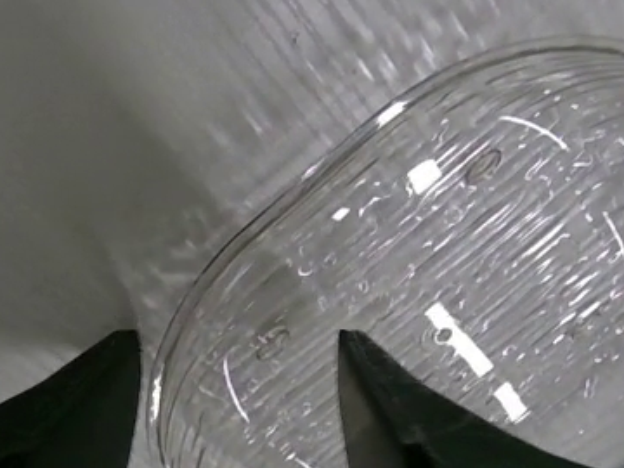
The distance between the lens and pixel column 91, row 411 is 102 mm.
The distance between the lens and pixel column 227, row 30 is 123 mm.
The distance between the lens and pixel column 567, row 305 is 185 mm.
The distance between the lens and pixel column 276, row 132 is 135 mm.
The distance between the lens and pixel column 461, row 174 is 154 mm.
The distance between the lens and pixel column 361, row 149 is 143 mm.
